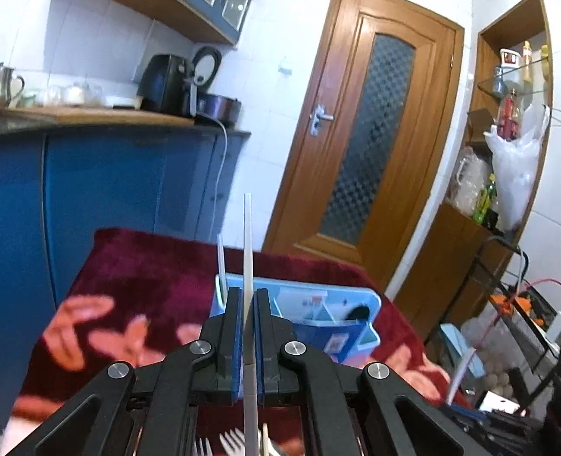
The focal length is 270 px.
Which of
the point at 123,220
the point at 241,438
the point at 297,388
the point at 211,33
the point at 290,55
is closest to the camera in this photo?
the point at 297,388

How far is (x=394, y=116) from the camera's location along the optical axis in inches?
52.22

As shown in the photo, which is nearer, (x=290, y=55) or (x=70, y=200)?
(x=70, y=200)

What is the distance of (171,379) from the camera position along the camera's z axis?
0.060m

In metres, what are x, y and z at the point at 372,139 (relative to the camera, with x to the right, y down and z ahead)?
(0.530, -0.495, 1.390)

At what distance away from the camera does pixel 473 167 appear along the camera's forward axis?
106.1cm

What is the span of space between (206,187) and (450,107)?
1471 millimetres

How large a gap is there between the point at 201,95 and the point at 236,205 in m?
0.721

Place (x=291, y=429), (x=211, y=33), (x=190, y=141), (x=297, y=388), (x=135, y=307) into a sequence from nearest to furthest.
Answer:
(x=297, y=388) < (x=291, y=429) < (x=135, y=307) < (x=190, y=141) < (x=211, y=33)

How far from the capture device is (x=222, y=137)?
1199 millimetres

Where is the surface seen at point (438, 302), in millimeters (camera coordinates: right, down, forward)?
(727, 334, 1024)

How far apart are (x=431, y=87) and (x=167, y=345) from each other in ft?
5.539

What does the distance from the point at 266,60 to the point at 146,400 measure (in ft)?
5.474

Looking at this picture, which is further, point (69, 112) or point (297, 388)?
point (69, 112)

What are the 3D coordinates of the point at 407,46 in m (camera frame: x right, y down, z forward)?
(0.782, -1.046, 1.166)

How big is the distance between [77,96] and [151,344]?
2.744 ft

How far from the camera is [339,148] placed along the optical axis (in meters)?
1.433

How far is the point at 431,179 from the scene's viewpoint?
1.381m

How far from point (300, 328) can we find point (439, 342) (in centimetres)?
58.1

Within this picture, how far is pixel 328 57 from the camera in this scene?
1.274 m

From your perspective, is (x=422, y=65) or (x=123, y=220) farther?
(x=422, y=65)

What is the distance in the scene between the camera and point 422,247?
1.374m

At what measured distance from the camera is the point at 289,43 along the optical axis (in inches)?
51.20
